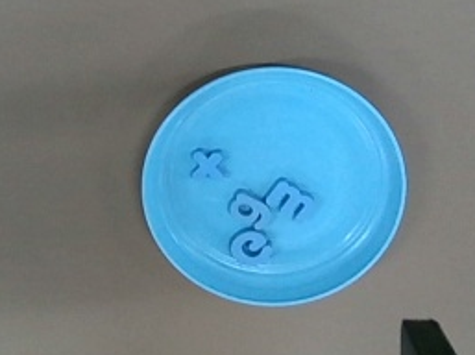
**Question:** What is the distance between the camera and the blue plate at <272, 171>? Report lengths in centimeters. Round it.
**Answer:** about 55 centimetres

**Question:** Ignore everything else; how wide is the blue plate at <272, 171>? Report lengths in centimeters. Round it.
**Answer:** about 20 centimetres

